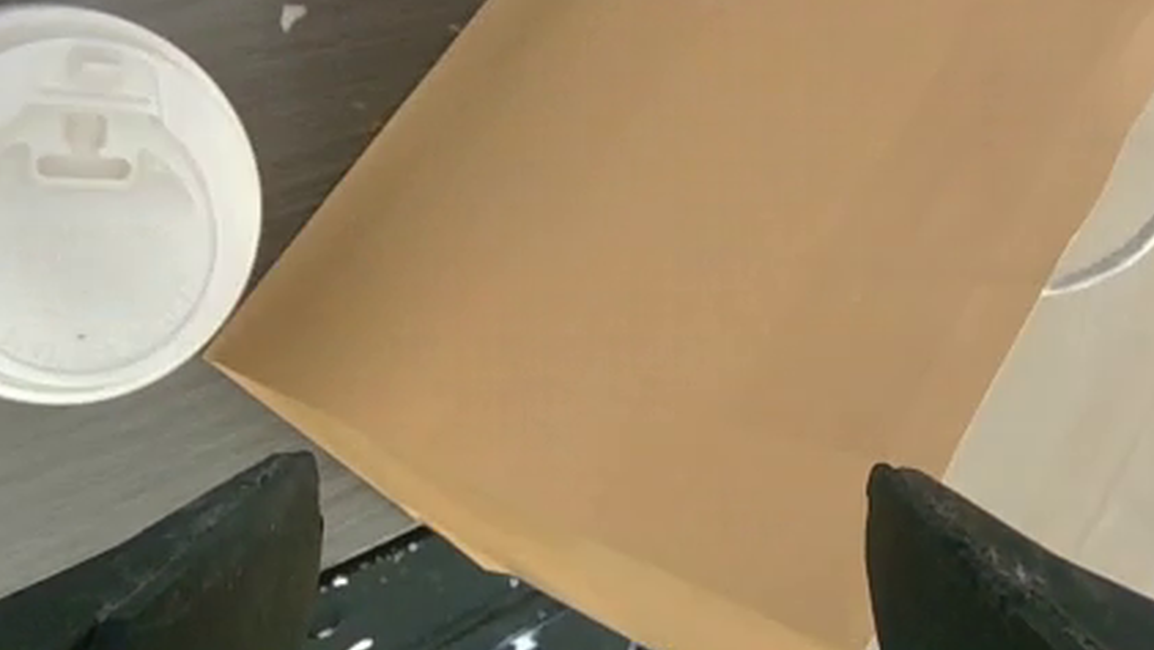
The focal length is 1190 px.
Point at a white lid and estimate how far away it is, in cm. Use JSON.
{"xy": [47, 182], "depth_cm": 25.4}
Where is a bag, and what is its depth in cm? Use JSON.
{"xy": [823, 94], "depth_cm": 28.1}
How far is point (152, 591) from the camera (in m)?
0.099
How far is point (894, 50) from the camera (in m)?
0.275
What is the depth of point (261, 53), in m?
0.381
